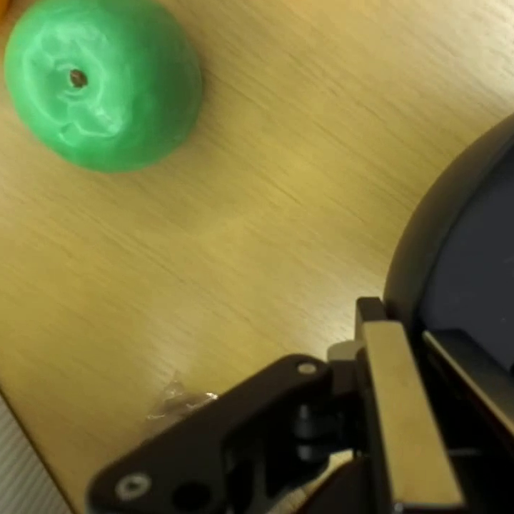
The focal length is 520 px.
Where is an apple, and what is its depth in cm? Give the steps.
Position in the image: (100, 59)
Edges: (7, 86), (201, 86)
Size in pixels = 201 - 7 = 194 px
True size ≈ 7.9 cm
Depth = focal length × true size / size in pixels = 520 × 7.9 / 194 = 21.2 cm
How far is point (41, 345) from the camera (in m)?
0.319
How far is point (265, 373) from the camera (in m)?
0.117
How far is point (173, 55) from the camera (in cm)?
21.7
